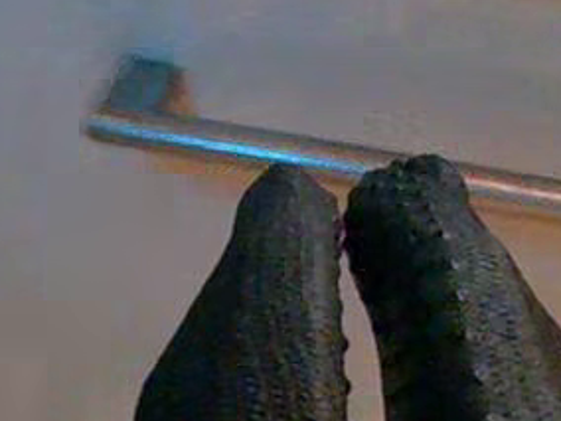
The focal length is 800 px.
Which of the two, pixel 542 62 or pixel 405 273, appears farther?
pixel 542 62

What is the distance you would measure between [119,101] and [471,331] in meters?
0.134

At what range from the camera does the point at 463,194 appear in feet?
0.300

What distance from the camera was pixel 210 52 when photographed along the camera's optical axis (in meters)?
0.186

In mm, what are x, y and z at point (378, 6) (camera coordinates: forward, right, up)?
(166, 21, 43)

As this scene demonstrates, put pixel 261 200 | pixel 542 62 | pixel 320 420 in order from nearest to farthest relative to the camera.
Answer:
pixel 320 420 → pixel 261 200 → pixel 542 62

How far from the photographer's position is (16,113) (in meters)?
0.215

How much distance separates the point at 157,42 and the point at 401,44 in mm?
59

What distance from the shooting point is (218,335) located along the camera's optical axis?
70mm

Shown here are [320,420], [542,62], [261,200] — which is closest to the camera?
[320,420]

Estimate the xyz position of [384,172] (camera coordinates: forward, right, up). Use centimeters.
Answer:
(9.6, 1.2, 0.5)

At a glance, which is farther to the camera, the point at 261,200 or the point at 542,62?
the point at 542,62

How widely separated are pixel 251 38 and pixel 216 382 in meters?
0.127

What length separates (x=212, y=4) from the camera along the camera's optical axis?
0.178 m

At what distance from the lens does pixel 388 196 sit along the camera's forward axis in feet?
0.297

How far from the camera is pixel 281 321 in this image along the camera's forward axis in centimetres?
6.9

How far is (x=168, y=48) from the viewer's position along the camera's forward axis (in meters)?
0.189

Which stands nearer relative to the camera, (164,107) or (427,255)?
(427,255)

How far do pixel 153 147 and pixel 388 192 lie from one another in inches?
4.19

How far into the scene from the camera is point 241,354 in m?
0.067

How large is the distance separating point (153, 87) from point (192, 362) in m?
0.127

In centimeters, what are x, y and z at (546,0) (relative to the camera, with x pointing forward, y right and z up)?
(15.5, 5.3, 4.2)

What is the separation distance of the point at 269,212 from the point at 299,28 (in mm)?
99
